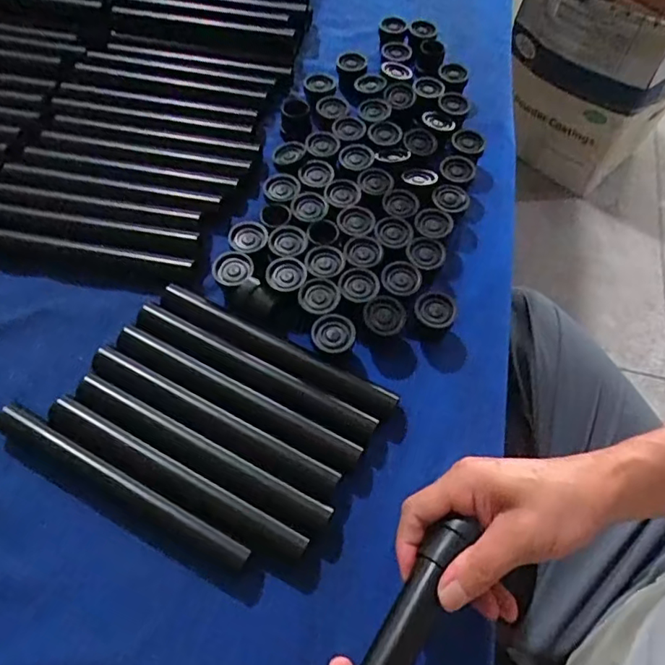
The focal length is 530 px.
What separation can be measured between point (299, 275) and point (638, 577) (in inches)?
14.96

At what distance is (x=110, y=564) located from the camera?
373 millimetres

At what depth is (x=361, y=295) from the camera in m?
0.45

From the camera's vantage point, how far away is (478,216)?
536 millimetres

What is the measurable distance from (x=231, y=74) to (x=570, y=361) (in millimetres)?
492

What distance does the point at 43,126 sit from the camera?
546mm

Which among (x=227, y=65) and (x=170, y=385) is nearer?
(x=170, y=385)

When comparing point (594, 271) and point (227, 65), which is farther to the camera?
point (594, 271)

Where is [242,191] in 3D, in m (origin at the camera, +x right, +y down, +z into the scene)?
(-0.089, -0.140, 0.529)

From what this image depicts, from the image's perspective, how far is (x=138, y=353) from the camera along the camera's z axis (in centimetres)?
43.5

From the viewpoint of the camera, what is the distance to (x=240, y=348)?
0.44 metres

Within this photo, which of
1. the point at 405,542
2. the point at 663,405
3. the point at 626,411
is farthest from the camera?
the point at 663,405

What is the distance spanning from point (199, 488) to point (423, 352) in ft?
0.70

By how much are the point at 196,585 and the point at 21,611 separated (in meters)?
0.12

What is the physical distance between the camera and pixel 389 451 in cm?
42.4

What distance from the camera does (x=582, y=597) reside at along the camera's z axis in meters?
0.45

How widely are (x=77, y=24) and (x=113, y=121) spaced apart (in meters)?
0.16

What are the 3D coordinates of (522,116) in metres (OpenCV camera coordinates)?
(0.479, -0.545, 1.342)

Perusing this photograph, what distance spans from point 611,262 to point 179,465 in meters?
1.30

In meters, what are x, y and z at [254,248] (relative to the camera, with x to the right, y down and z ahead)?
(-0.070, -0.075, 0.476)

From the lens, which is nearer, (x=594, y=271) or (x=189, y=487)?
(x=189, y=487)

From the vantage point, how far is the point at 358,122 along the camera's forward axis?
21.62 inches

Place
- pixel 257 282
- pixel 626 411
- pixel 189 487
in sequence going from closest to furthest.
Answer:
pixel 189 487
pixel 257 282
pixel 626 411
